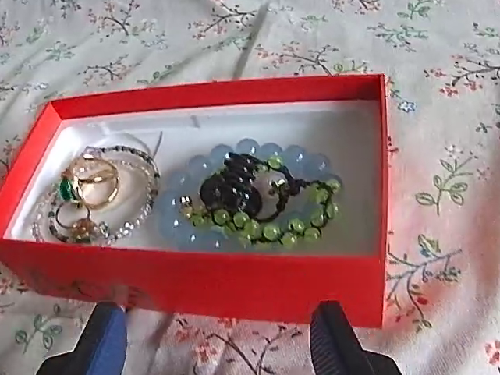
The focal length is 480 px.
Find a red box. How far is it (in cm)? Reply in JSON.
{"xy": [242, 286], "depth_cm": 17.8}
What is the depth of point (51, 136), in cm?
25.3
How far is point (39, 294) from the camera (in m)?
0.244
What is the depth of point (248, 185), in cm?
18.7
